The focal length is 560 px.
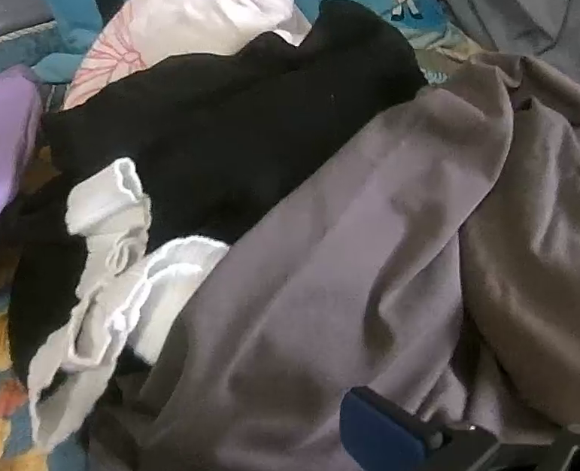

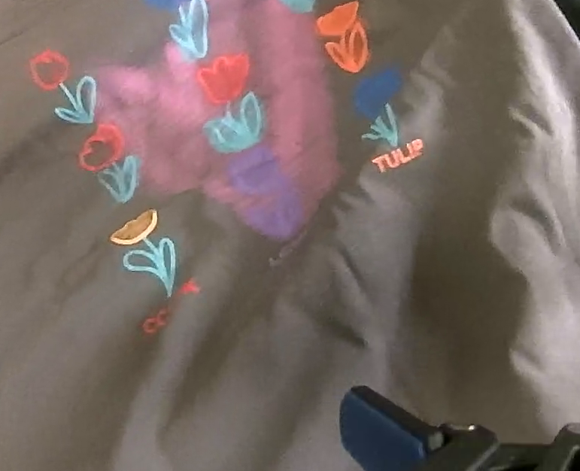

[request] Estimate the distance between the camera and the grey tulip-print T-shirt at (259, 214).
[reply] I'd say 29 centimeters.
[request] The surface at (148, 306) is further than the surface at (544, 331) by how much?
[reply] 4 centimeters more distance.
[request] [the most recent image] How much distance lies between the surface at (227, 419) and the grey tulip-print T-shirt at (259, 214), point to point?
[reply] roughly 11 centimeters
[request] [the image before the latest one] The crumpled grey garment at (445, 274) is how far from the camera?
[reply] It's roughly 21 centimeters from the lens.
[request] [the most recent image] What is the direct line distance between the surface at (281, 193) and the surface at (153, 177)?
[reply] Best guess: 8 centimeters.
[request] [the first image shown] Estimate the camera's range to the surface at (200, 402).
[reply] It's about 18 centimeters away.
